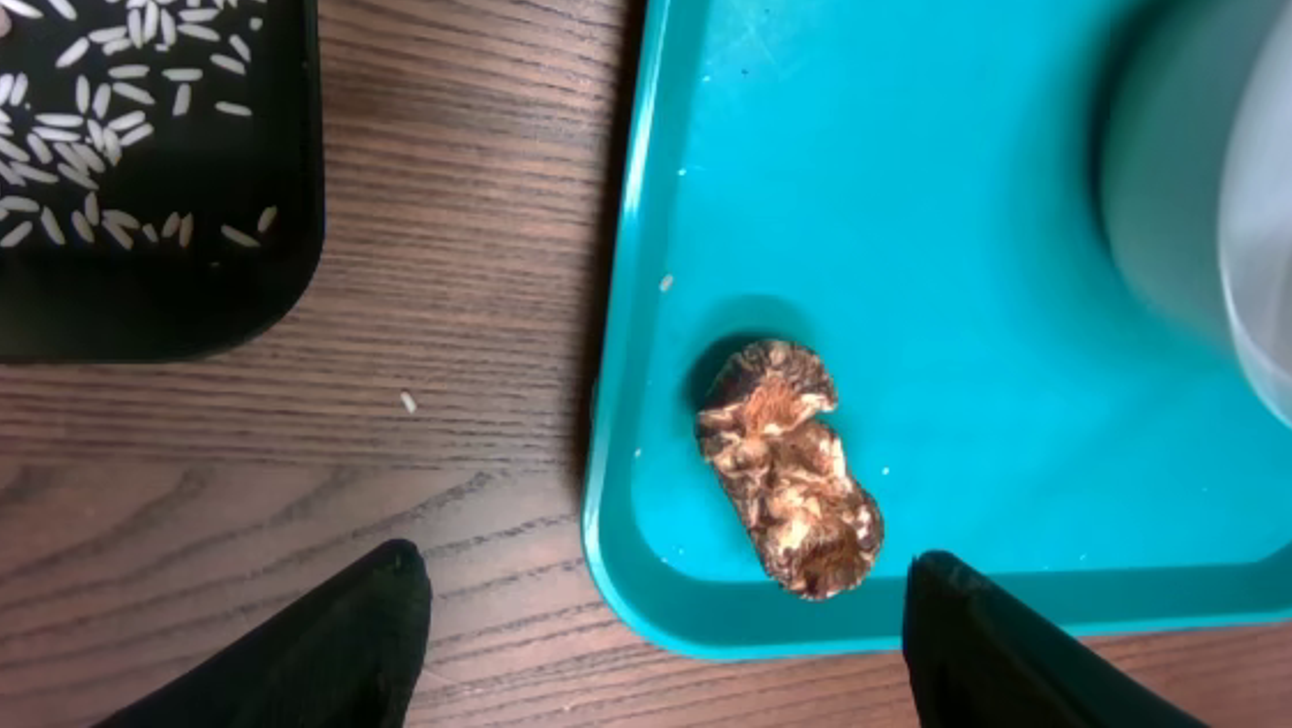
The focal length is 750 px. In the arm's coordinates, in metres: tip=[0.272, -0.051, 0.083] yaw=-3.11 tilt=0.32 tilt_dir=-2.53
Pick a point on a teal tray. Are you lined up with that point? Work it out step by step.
Teal tray: pixel (860, 220)
Going straight down, the gripper lands at: (564, 352)
Offset right in the image: about 0.077 m
Offset up in the image: about 0.031 m
Image right, in the arm's axes = (cos(yaw), sin(yaw)) = (cos(-3.11), sin(-3.11)) = (-1.000, -0.032)
Image up, in the arm's axes = (-sin(yaw), cos(yaw)) = (0.032, -1.000)
Move = offset right * image right + offset up * image up = 0.077 * (-1.000, -0.032) + 0.031 * (0.032, -1.000) = (-0.076, -0.033) m
Goal = tip + move = (0.272, -0.051) + (-0.076, -0.033) = (0.196, -0.084) m
Distance to move = sqrt((-0.076)^2 + (-0.033)^2) = 0.083 m
Lined up (within 0.02 m)? 0.083 >= 0.02, so no
